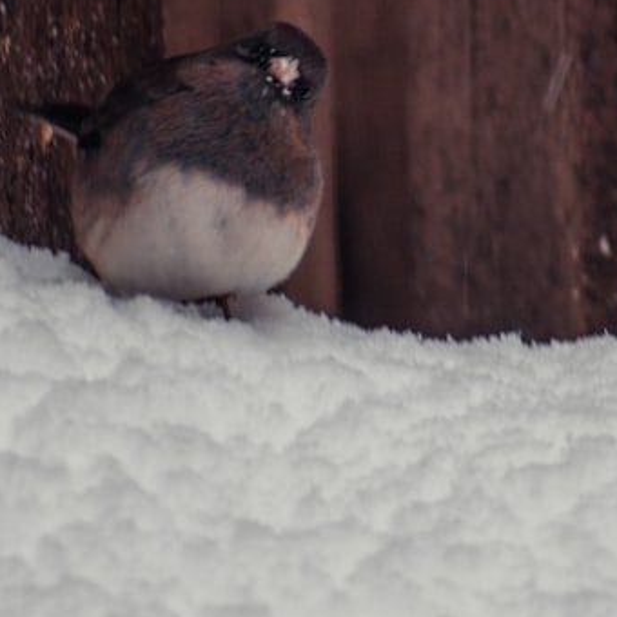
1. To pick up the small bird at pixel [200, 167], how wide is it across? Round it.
0.07 m.
